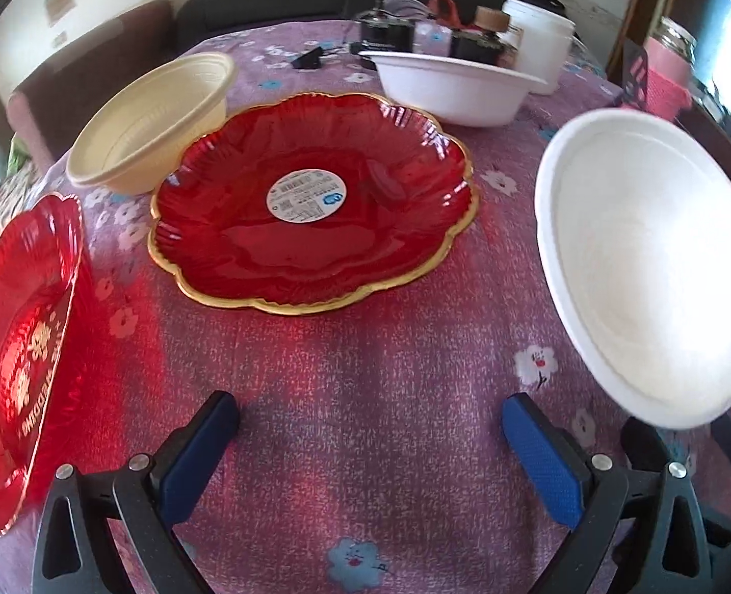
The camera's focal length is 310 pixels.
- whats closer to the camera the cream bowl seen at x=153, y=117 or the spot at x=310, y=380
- The spot at x=310, y=380 is closer to the camera.
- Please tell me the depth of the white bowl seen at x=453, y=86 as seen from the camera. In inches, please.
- 5.6 inches from the camera.
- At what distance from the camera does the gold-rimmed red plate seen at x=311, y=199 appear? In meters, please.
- The depth is 0.160 meters.
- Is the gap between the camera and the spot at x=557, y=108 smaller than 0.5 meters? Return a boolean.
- true
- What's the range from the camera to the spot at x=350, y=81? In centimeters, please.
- Close to 24.2 centimeters.
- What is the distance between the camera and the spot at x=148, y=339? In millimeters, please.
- It's roughly 121 millimeters from the lens.
